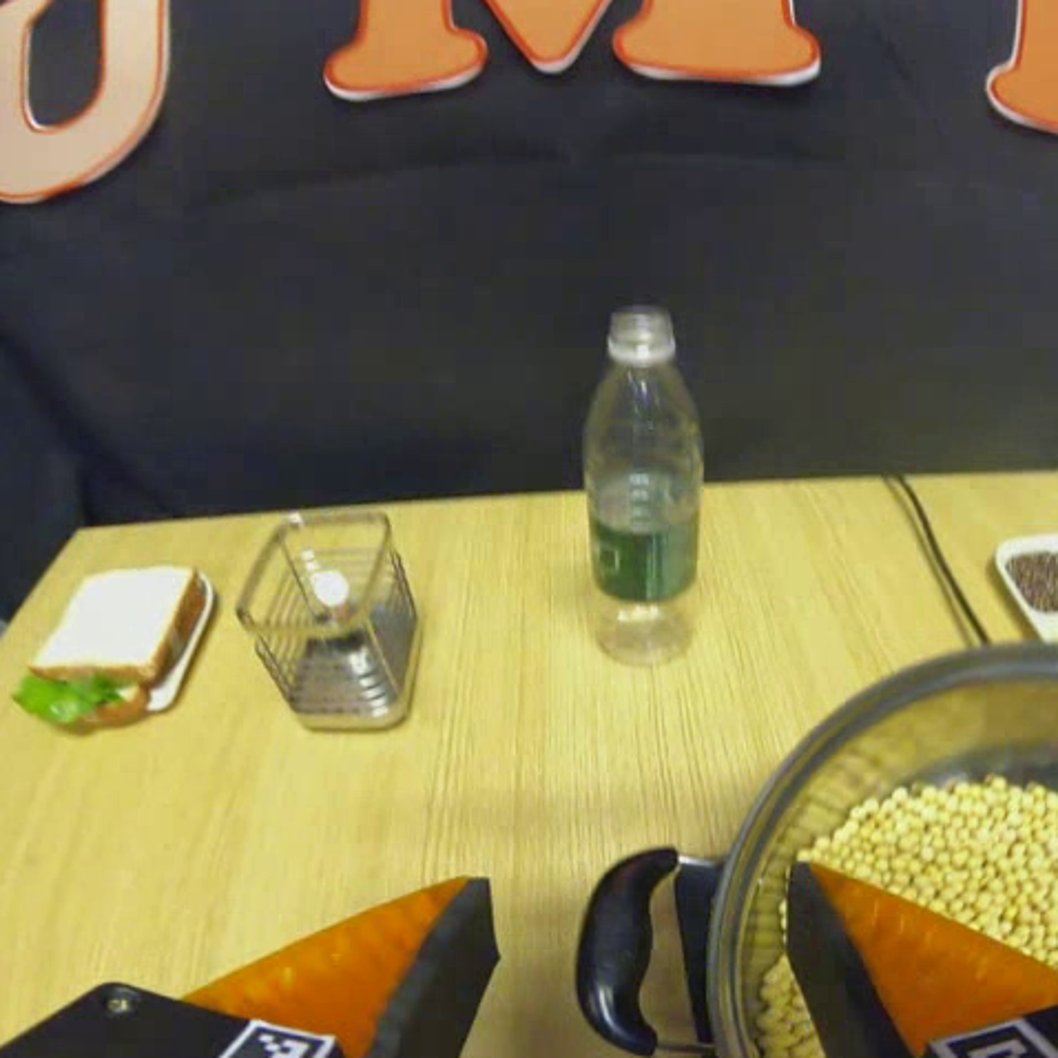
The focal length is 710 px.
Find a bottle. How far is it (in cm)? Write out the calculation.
Position in the image: (647, 423)
Endpoints: (587, 485), (700, 485)
Span in pixels = 700 - 587 = 113 px
True span ~ 5.5 cm
Depth = focal length * true span / span in pixels = 710 * 5.5 / 113 = 34.6 cm
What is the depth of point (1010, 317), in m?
0.533
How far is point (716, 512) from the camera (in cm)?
55.5
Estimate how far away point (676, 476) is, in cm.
33.8
